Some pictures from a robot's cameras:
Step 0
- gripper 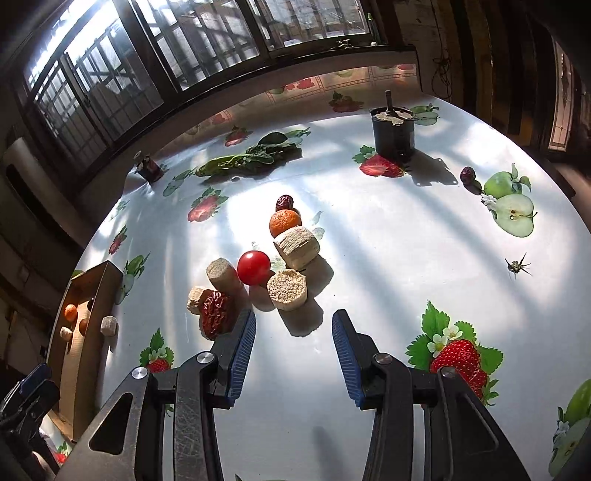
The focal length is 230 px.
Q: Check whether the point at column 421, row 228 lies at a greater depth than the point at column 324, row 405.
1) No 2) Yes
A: 2
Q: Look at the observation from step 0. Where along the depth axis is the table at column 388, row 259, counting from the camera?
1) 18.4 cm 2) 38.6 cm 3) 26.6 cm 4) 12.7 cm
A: 1
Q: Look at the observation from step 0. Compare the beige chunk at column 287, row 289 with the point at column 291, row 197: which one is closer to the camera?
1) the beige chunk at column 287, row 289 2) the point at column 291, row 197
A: 1
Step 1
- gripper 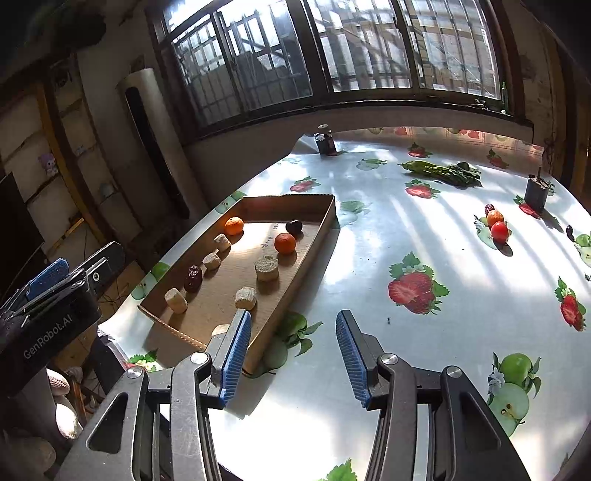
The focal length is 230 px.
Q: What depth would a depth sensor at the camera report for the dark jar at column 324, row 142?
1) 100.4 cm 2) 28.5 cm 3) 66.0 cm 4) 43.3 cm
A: 3
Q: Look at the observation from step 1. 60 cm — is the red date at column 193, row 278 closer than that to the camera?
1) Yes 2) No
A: 1
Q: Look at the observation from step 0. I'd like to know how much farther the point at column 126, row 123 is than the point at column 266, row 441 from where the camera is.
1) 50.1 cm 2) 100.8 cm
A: 2
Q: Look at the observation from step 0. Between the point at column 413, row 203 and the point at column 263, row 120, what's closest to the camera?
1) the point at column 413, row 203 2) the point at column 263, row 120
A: 1
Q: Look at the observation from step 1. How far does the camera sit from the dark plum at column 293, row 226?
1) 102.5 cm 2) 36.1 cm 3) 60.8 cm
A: 2
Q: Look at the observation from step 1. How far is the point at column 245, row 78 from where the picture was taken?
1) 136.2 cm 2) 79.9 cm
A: 1
